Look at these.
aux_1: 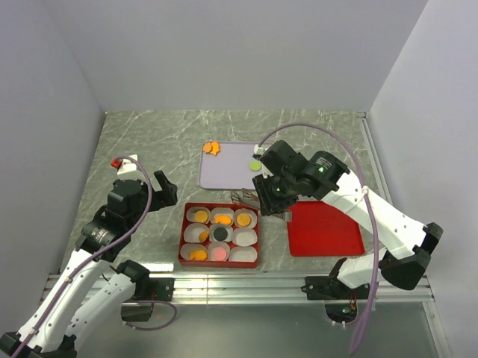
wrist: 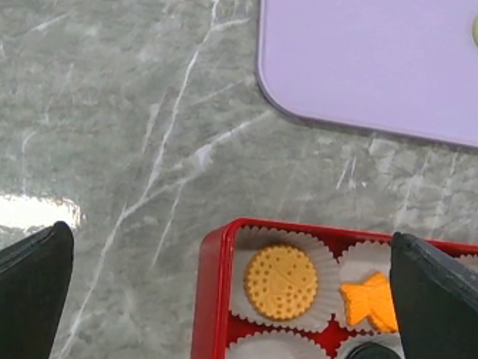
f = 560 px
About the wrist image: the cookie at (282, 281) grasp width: 4.8cm
